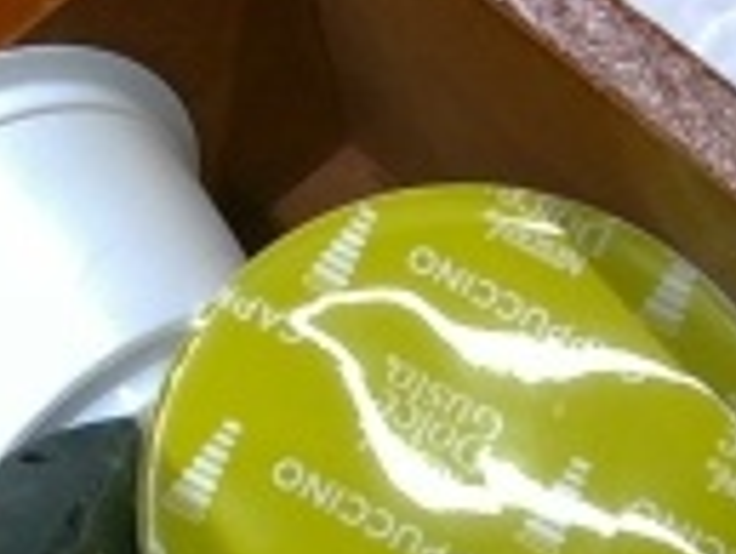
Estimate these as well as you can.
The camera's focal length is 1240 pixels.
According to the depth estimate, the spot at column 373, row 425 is nine centimetres from the camera.
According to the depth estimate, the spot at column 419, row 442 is eight centimetres from the camera.
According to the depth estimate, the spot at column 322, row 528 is eight centimetres from the camera.
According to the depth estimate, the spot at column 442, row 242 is nine centimetres from the camera.
